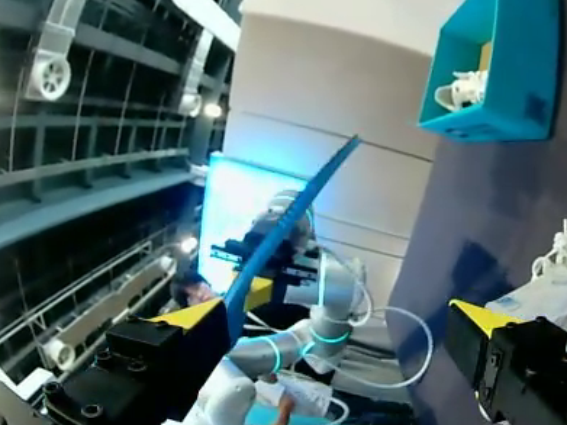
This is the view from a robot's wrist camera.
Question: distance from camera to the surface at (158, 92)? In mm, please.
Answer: Around 6035 mm.

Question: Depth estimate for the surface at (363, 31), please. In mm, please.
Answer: Around 1459 mm.

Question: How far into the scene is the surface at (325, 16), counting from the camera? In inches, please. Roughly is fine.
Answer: Around 58 in.

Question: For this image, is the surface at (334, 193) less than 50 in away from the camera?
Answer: No.

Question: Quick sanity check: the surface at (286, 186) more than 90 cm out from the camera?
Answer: Yes.

